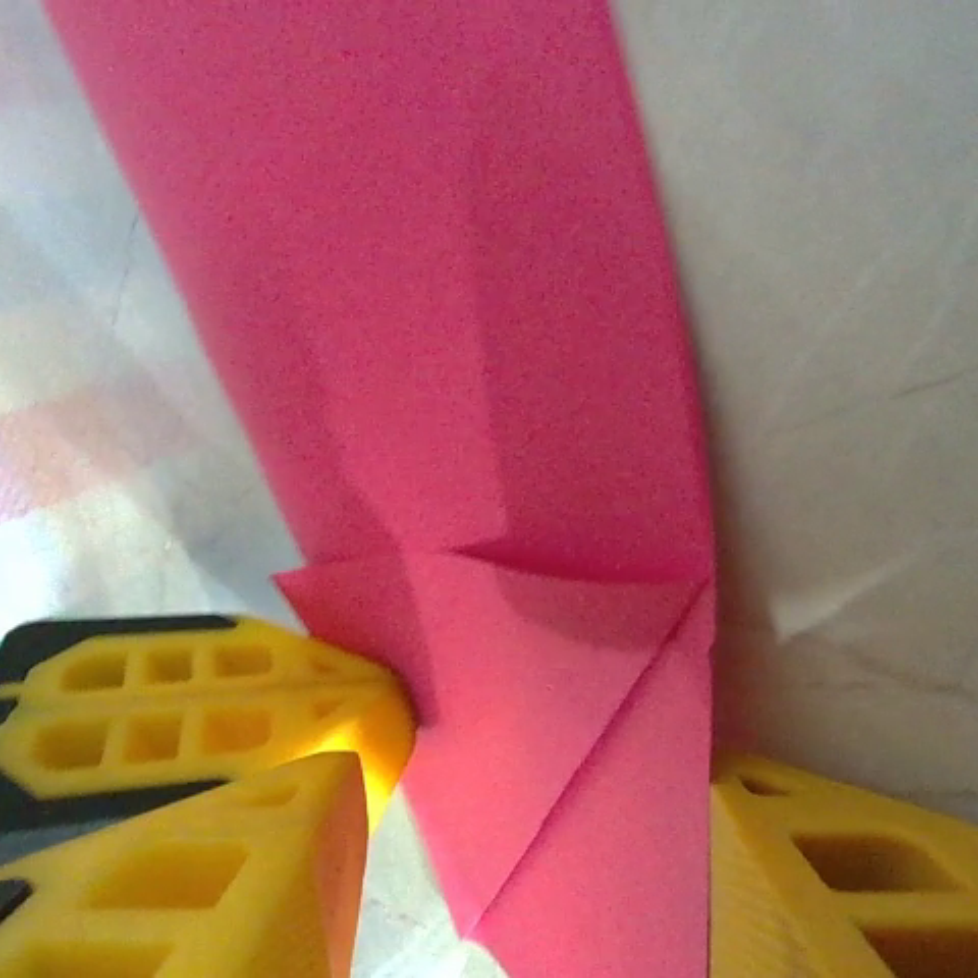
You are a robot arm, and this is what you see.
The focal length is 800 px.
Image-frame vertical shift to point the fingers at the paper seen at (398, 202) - Up.
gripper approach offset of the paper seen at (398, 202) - 33 millimeters.
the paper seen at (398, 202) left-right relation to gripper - Left.
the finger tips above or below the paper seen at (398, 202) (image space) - Below.
